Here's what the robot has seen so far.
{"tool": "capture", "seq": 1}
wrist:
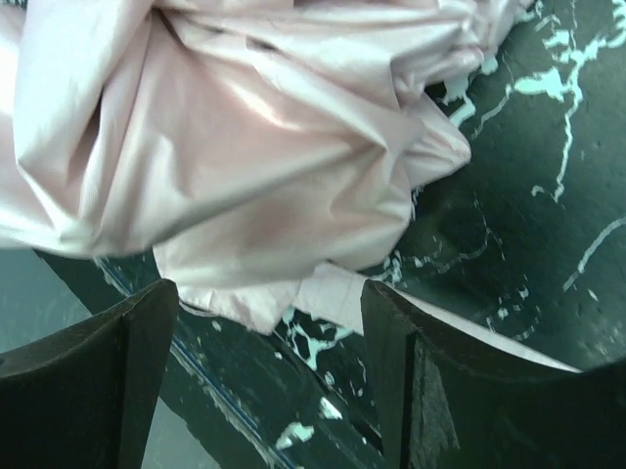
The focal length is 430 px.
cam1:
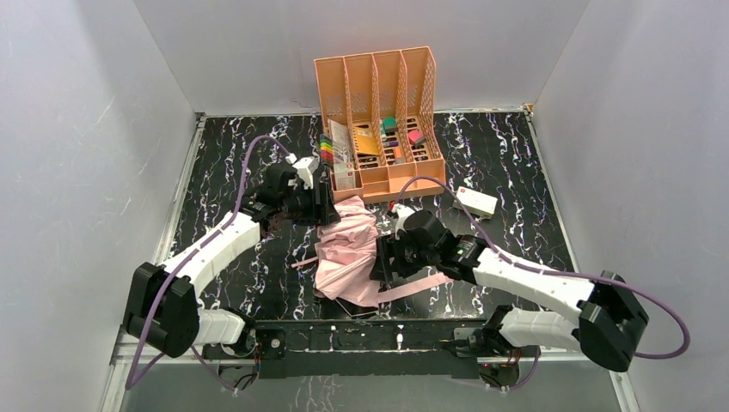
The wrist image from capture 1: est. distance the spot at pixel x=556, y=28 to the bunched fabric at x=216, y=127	14.0 centimeters.
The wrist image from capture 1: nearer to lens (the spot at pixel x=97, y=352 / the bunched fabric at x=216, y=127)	The spot at pixel x=97, y=352.
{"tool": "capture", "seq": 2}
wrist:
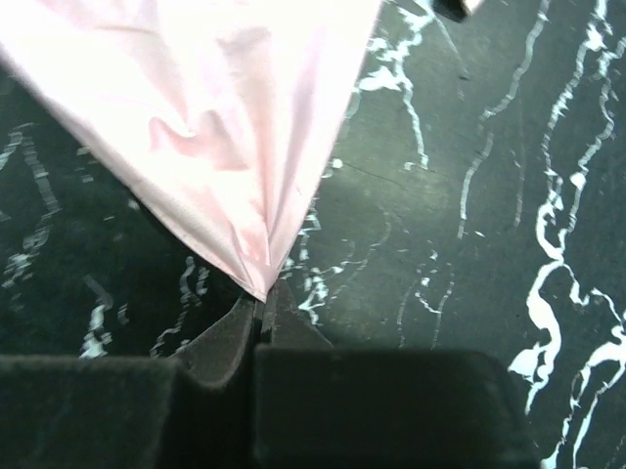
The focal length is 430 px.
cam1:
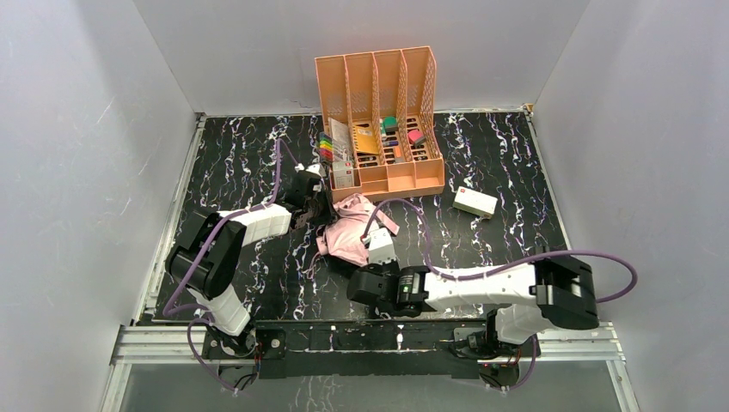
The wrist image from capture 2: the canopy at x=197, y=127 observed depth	18.2 centimeters.
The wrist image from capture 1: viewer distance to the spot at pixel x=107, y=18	10.9 centimeters.
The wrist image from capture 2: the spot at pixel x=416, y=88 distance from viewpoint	20.9 centimeters.
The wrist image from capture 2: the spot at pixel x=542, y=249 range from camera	22.0 centimeters.
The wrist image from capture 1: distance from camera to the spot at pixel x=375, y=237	16.2 centimeters.
